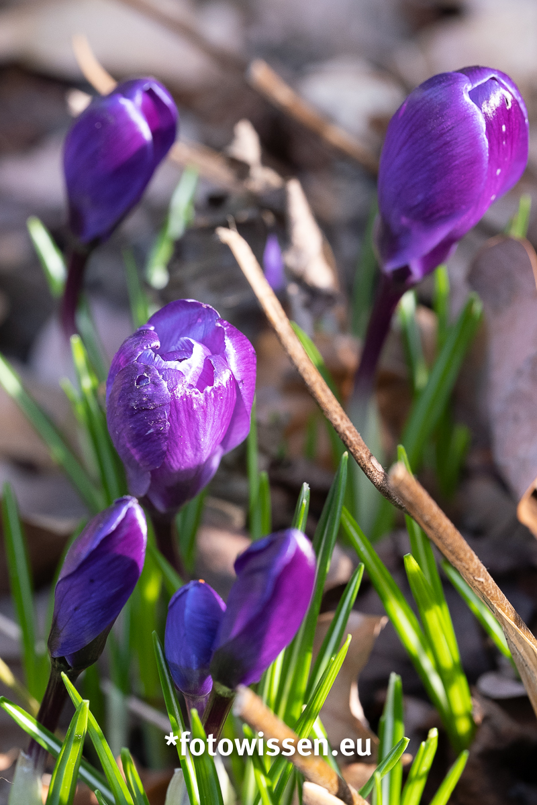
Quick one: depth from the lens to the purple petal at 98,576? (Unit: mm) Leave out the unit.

194

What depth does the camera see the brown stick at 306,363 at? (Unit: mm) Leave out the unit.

210

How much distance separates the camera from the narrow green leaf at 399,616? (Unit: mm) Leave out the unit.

233

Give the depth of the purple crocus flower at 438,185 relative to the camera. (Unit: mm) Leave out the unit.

233

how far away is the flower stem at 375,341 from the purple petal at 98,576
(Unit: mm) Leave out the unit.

110

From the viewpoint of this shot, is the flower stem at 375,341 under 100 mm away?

No.

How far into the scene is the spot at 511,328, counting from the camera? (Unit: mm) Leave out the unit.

298

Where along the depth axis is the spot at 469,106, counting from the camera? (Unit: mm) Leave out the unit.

227

